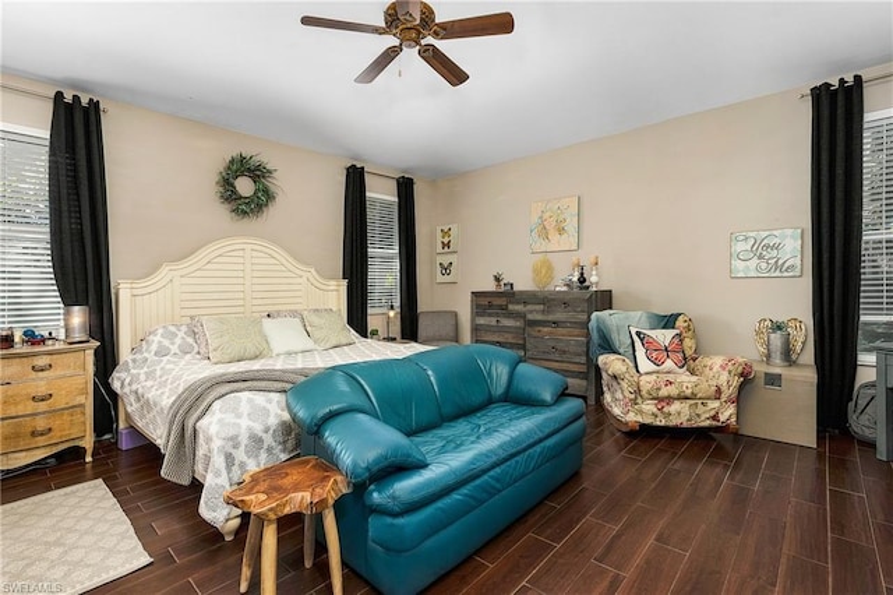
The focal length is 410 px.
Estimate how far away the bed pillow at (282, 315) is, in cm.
401.2
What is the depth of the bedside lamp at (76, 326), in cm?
301.2
